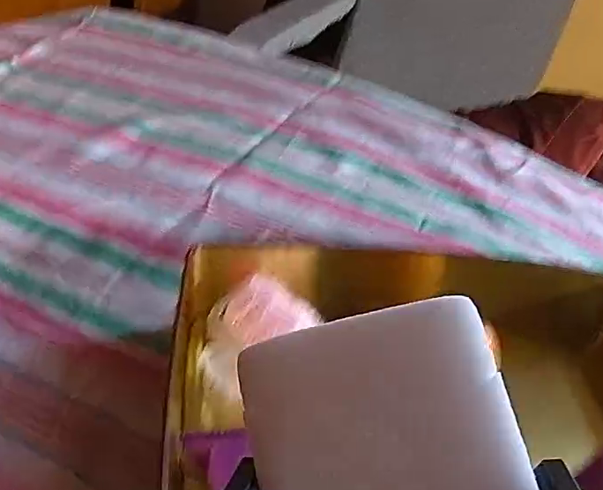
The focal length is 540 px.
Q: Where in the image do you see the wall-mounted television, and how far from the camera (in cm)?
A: There isn't a wall-mounted television in this view.
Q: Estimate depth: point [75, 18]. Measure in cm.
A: 61.8 cm, roughly.
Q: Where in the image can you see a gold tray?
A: [554, 308]
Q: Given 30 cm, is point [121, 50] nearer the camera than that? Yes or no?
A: No.
